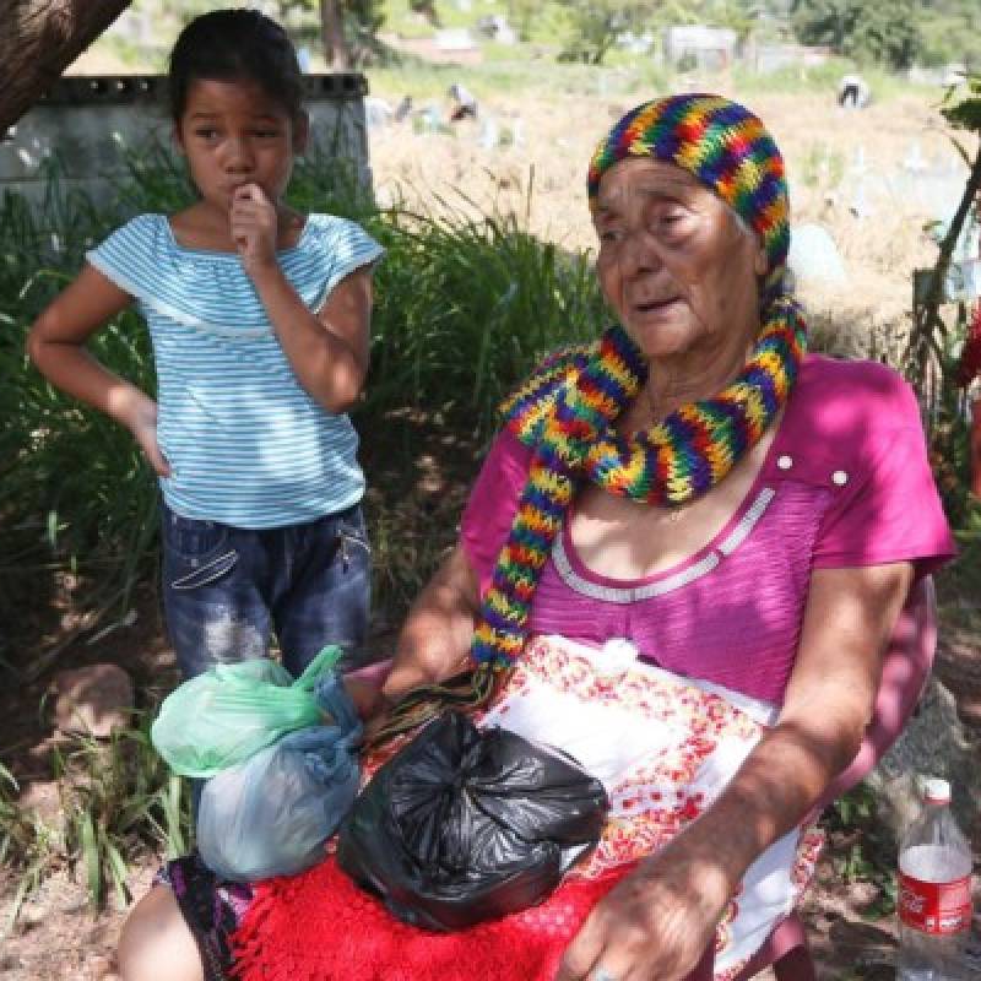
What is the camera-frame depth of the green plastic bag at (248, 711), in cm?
195.4
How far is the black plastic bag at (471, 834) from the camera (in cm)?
177.5
